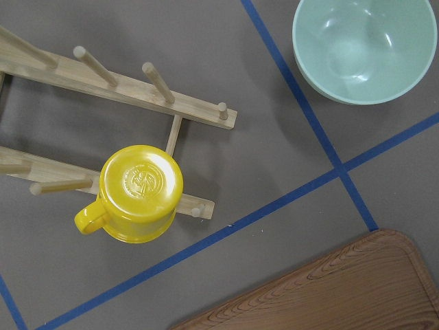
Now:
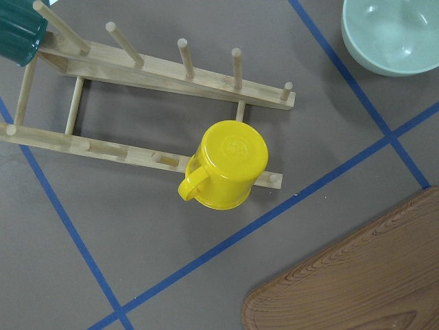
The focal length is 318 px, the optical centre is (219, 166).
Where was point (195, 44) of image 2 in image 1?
[131, 42]
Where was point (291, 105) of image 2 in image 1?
[231, 125]
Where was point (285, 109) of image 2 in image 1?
[226, 128]
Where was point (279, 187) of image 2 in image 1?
[209, 217]
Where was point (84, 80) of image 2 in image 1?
[5, 75]
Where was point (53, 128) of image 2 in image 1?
out of view
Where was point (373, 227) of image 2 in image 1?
[309, 269]
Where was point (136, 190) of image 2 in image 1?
[54, 205]
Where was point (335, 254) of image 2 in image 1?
[264, 296]
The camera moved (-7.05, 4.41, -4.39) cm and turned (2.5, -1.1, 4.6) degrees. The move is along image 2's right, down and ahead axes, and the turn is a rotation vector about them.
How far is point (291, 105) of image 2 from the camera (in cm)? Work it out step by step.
In image 1: (231, 125)
Lens distortion: small
With the camera's turn undone = (231, 125) rotated by (-2.5, 1.1, -4.6) degrees = (234, 138)
Shift in x = 234 - 291 = -57 px
Pixels from centre = 234 - 219 = 15 px
Depth = (focal length · move right - pixels from centre · move ahead) / shift = (318 · (-7.05) - 15 · (-4.39)) / (-57) = (-2241.9 - (-65.85)) / (-57) = -2176.05 / (-57) = 38.2 cm
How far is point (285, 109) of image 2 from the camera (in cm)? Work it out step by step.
In image 1: (226, 128)
Lens distortion: small
With the camera's turn undone = (226, 128) rotated by (-2.5, 1.1, -4.6) degrees = (230, 141)
Shift in x = 230 - 285 = -55 px
Pixels from centre = 230 - 219 = 11 px
Depth = (focal length · move right - pixels from centre · move ahead) / shift = (318 · (-7.05) - 11 · (-4.39)) / (-55) = (-2241.9 - (-48.29)) / (-55) = -2193.61 / (-55) = 39.9 cm
